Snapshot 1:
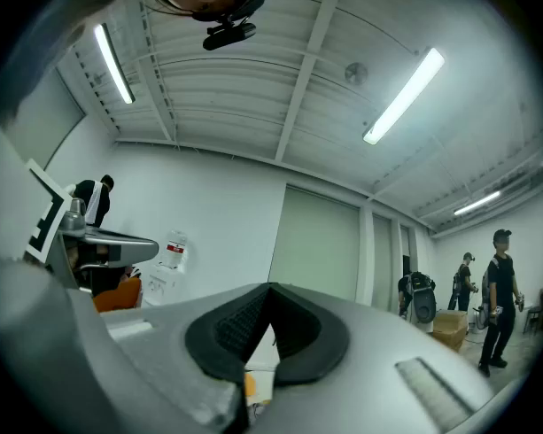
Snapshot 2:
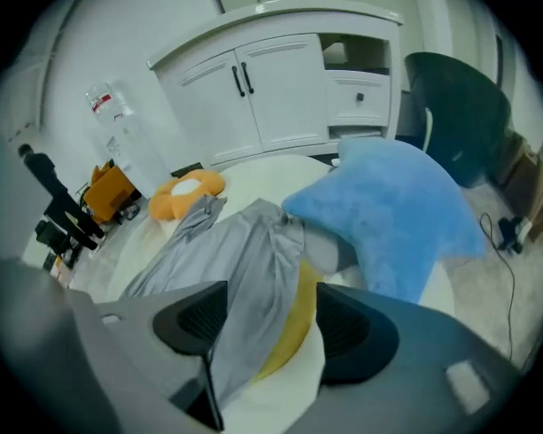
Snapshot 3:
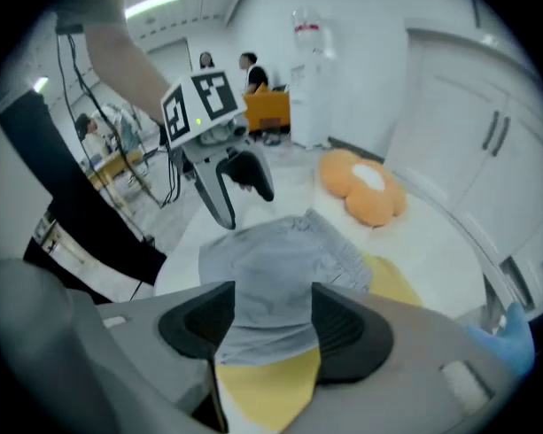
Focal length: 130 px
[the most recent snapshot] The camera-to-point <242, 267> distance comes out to 0.21 meters.
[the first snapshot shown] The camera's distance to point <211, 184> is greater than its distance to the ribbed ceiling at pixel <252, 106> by 0.43 meters.
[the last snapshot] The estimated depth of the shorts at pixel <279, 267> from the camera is 0.20 meters.
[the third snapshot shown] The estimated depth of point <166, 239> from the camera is 0.61 meters.
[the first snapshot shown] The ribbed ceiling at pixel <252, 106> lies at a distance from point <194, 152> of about 1.19 meters.
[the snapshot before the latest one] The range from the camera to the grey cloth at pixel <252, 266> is 0.21 meters.
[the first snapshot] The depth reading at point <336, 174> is 2.05 meters.
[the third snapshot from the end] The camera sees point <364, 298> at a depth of 1.69 meters.
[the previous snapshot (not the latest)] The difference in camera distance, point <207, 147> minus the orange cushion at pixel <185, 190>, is 0.14 meters.
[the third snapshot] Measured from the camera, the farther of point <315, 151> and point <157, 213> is point <315, 151>.
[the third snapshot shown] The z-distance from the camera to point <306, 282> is 0.18 meters.
